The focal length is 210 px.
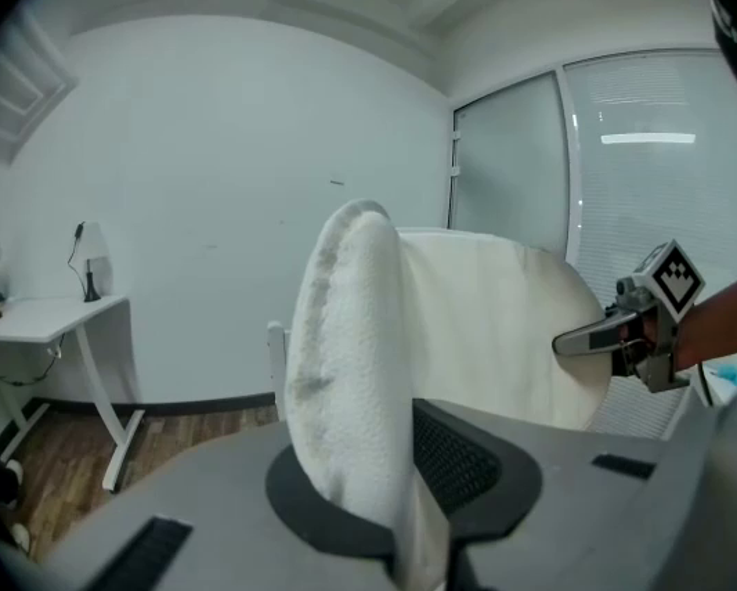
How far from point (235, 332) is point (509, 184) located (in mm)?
1977

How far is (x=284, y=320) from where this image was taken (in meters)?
1.258

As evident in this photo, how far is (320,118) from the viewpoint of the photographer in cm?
108.9

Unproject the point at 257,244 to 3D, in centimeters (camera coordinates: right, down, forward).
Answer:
(-62.8, -28.7, 111.7)

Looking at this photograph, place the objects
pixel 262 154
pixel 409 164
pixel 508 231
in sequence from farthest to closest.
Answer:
pixel 409 164 → pixel 508 231 → pixel 262 154

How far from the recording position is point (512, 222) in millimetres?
1137

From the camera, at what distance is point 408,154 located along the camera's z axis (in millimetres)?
1377

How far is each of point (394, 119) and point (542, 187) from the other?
113.8 cm

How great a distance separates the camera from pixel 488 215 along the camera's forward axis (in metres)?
1.285

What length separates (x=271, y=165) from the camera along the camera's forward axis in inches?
41.46

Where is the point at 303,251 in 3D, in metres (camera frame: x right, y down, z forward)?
(-0.392, -0.264, 1.230)

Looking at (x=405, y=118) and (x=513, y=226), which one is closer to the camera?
(x=513, y=226)

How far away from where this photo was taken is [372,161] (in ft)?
4.209

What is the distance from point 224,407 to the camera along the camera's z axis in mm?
1171

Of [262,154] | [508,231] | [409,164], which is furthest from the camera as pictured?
[409,164]

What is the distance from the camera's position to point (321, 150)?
1.144 meters

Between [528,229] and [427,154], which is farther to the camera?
[427,154]

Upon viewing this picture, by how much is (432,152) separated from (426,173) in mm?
205

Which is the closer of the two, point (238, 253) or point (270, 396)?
point (238, 253)

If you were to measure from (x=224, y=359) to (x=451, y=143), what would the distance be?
7.781ft

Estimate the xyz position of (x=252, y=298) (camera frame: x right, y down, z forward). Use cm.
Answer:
(-67.5, 1.5, 115.6)

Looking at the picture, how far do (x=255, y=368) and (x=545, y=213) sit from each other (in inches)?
80.07

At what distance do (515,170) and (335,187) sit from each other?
46.98 inches
